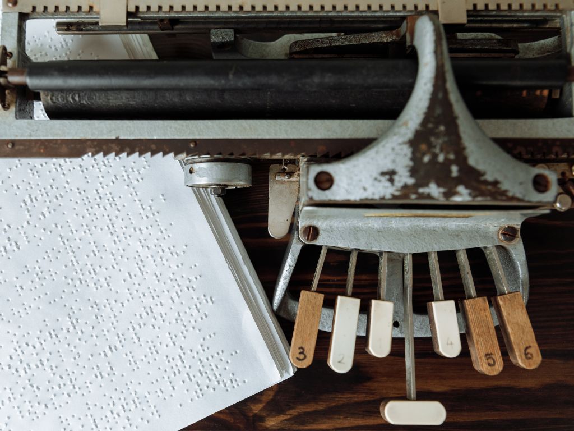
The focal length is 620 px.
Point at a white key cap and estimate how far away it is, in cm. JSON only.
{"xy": [343, 334], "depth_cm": 32.2}
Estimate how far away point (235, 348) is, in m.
0.38
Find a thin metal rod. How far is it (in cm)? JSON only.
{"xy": [409, 328], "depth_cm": 33.3}
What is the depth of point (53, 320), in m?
0.38
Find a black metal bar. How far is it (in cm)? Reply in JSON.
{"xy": [283, 74], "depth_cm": 28.2}
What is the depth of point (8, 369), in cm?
37.2
